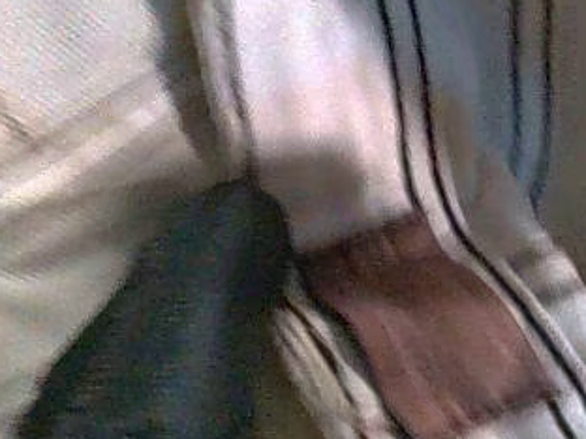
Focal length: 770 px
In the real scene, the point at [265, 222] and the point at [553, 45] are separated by 71 mm, point to point.
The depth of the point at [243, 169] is 106 mm.
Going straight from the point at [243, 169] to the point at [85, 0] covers 31 mm.
